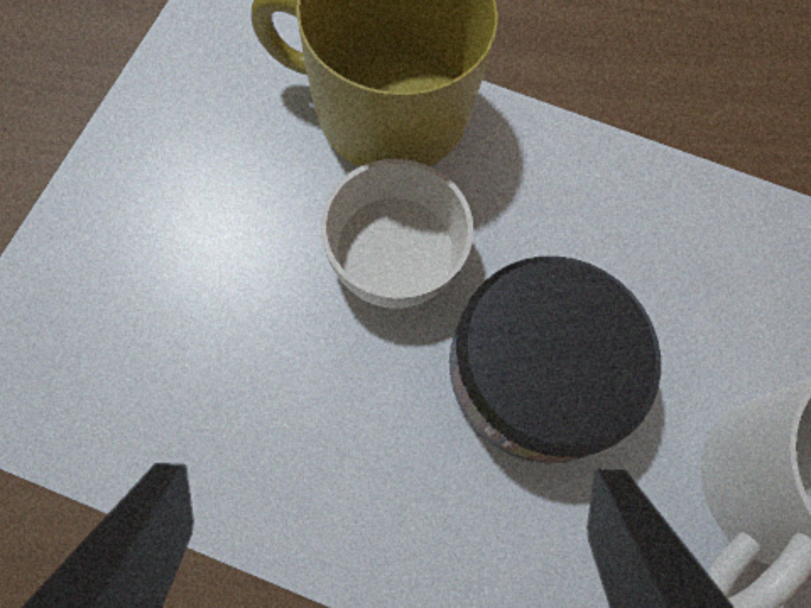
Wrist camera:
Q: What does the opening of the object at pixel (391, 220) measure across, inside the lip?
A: Approx. 6.2 centimetres.
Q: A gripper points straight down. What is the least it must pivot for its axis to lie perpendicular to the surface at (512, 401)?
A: Approx. 0 degrees.
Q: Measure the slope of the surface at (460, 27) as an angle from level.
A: Approx. 87 degrees.
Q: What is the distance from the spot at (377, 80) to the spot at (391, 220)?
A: Approx. 7.9 centimetres.
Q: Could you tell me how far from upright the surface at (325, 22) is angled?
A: Approx. 3 degrees.
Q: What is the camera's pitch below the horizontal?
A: Approx. 71 degrees.
